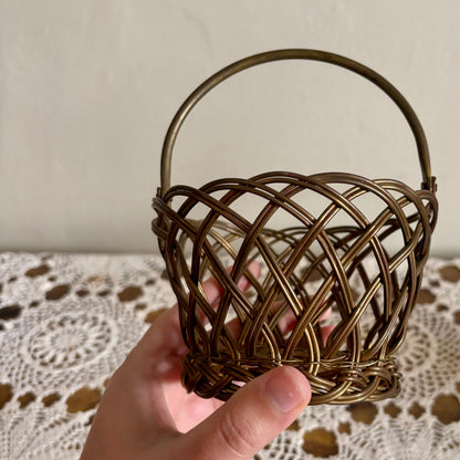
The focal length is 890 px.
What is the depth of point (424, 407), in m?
0.458
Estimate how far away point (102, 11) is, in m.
0.495
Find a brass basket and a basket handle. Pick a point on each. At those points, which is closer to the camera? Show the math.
Brass basket: at (295, 264), depth: about 33.1 cm
Basket handle: at (311, 58), depth: about 37.6 cm
Compare the depths: 33.1 < 37.6
Closer: brass basket
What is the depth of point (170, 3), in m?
0.493
